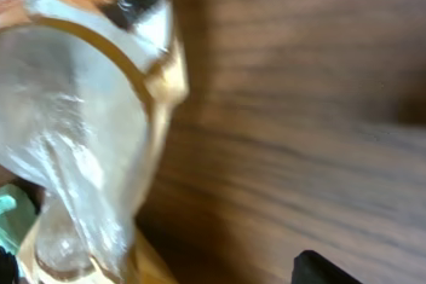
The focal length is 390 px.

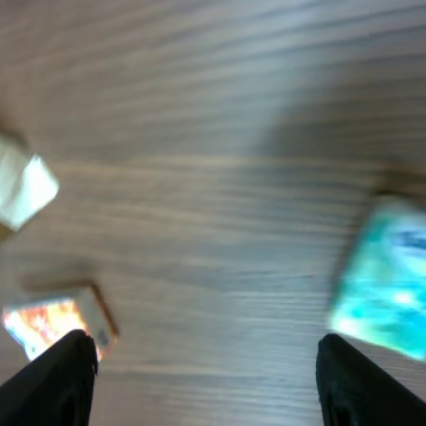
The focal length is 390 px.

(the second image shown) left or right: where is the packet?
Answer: Right
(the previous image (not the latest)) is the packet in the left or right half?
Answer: Left
